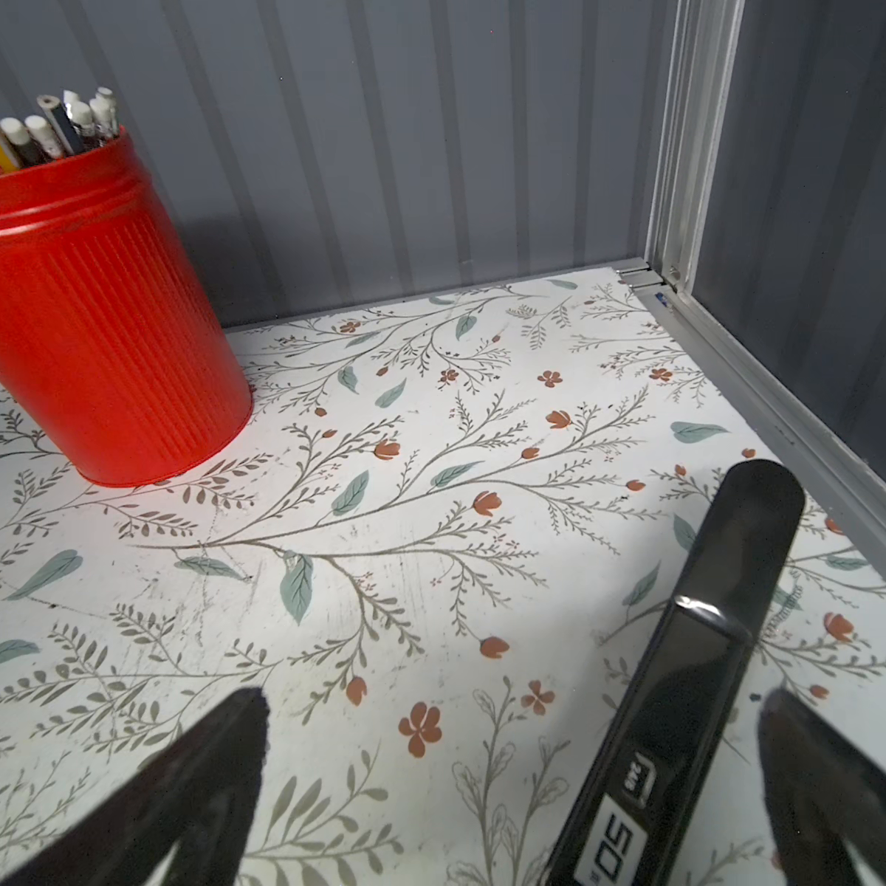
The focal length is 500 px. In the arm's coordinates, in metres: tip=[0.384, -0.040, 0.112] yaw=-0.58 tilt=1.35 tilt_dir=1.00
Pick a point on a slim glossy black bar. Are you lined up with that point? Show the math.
Slim glossy black bar: at (695, 674)
Where the gripper would land, going straight down: (519, 862)
Offset right in the image ≈ 0.054 m
Offset up in the image ≈ 0.031 m
Image right, in the arm's axes = (cos(yaw), sin(yaw)) = (cos(-0.58), sin(-0.58)) = (0.836, -0.548)
Image up, in the arm's axes = (-sin(yaw), cos(yaw)) = (0.548, 0.836)
Move = offset right × image right + offset up × image up = 0.054 × (0.836, -0.548) + 0.031 × (0.548, 0.836) = (0.062, -0.004) m
Target = tip + move = (0.384, -0.040) + (0.062, -0.004) = (0.446, -0.044) m
Distance to move = √(0.062² + (-0.004)²) = 0.062 m
Lined up (within 0.02 m)? 0.062 ≥ 0.02, so no
